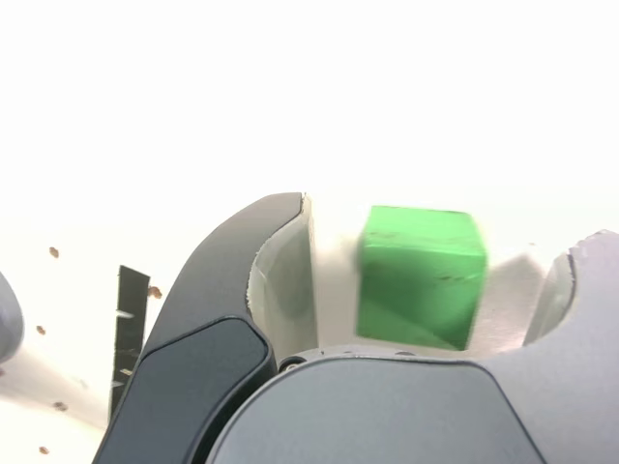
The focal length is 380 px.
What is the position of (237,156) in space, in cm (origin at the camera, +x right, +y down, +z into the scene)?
(-3.1, -3.4, 16.8)

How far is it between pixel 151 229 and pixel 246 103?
0.276ft

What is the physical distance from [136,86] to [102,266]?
10.4 centimetres

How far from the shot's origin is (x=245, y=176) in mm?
171

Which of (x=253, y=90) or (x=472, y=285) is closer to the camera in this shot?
(x=472, y=285)

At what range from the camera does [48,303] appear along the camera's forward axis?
0.764 feet

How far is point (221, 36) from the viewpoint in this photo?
0.491 ft

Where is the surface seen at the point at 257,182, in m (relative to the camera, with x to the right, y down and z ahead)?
(-0.022, -0.023, 0.171)

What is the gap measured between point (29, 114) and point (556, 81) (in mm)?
230

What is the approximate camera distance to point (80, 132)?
18.1 cm

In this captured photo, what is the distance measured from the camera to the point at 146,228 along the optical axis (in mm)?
195

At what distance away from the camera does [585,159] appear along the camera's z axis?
139 millimetres

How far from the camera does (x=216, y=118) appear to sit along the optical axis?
16.4 centimetres

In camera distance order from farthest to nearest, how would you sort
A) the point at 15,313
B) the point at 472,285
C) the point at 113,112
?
the point at 15,313, the point at 113,112, the point at 472,285

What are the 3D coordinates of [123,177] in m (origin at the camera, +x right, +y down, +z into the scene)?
(-0.091, -0.027, 0.186)

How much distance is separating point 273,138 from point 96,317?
16.1 centimetres

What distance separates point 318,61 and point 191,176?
7.8cm

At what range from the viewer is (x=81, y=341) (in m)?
0.240

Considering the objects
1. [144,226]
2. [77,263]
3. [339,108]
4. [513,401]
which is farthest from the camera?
[77,263]

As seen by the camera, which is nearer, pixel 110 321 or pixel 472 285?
pixel 472 285

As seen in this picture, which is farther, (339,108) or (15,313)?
(15,313)

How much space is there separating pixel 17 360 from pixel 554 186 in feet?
1.112

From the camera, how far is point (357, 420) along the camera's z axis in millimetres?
53
